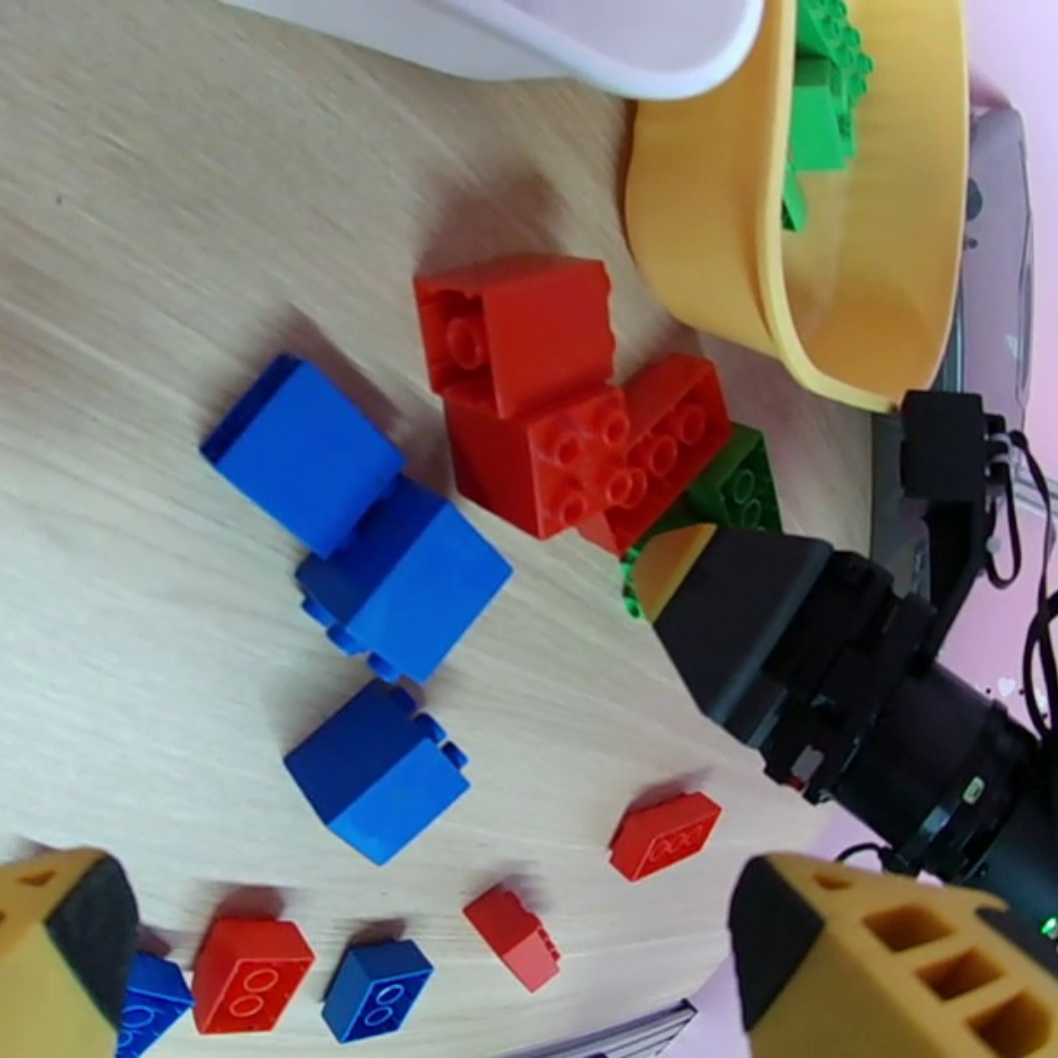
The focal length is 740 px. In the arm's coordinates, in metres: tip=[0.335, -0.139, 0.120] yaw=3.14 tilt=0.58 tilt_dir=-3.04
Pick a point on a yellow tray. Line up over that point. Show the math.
Yellow tray: at (717, 263)
Going straight down, the gripper lands at: (189, 584)
Gap right in the image ≈ 0.128 m
Gap up in the image ≈ 0.079 m
Image right, in the arm's axes = (cos(yaw), sin(yaw)) = (cos(3.14), sin(3.14)) = (-1.000, 0.002)
Image up, in the arm's axes = (-sin(yaw), cos(yaw)) = (-0.002, -1.000)
Move = gap right * image right + gap up * image up = 0.128 * (-1.000, 0.002) + 0.079 * (-0.002, -1.000) = (-0.128, -0.079) m
Target = tip + move = (0.335, -0.139) + (-0.128, -0.079) = (0.207, -0.218) m
Distance to move = sqrt((-0.128)^2 + (-0.079)^2) = 0.150 m
Lined up before moving (within 0.02 m)? 0.150 >= 0.02, so no
